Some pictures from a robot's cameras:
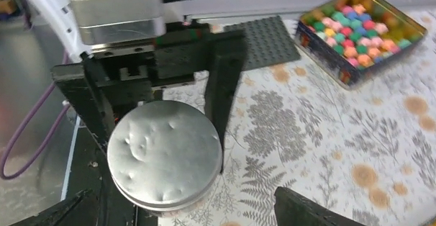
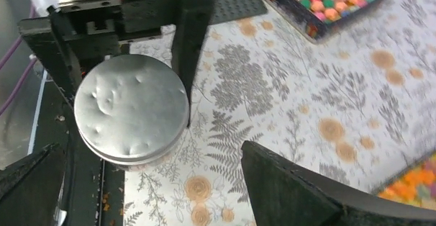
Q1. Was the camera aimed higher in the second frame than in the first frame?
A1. no

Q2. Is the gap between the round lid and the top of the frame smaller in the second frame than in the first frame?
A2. yes

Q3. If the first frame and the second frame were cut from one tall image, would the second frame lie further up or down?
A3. down

